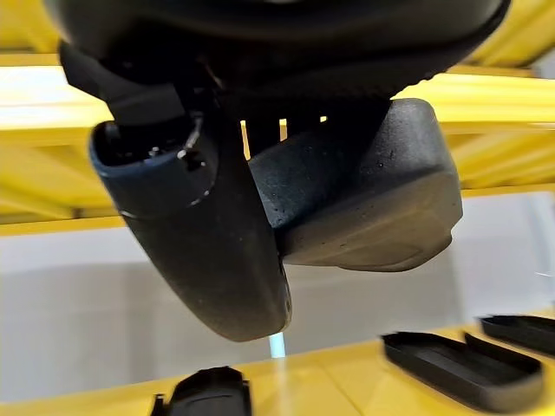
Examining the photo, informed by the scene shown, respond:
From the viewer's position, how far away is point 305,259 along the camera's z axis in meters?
0.087

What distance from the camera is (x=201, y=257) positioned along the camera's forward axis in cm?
6.3

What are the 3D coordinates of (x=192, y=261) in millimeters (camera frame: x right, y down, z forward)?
(-20, 12, 64)

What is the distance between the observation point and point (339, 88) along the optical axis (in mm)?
60

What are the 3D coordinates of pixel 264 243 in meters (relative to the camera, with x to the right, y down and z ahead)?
(-0.003, 0.008, 0.072)

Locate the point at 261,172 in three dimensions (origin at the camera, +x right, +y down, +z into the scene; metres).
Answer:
(-0.005, -0.014, 0.090)

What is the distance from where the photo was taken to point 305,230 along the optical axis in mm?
78

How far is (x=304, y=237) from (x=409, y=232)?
0.036 m

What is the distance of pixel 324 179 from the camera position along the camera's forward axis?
0.079 m

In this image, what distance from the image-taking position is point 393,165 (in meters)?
0.073

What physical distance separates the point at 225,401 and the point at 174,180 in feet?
1.500

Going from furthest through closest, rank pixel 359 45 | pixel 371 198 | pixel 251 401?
pixel 251 401, pixel 371 198, pixel 359 45

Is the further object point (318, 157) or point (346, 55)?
point (318, 157)

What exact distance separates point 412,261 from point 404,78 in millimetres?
76

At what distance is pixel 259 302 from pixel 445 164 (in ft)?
0.213

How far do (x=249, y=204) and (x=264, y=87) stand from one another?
1.06 inches

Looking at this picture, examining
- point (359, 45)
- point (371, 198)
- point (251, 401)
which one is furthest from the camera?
point (251, 401)

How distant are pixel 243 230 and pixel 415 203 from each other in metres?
0.049

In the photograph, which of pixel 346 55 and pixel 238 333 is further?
pixel 238 333

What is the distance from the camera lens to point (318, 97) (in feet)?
0.206

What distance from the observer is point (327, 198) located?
0.252ft

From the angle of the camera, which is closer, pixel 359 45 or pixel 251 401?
pixel 359 45

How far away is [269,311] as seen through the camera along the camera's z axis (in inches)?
3.22
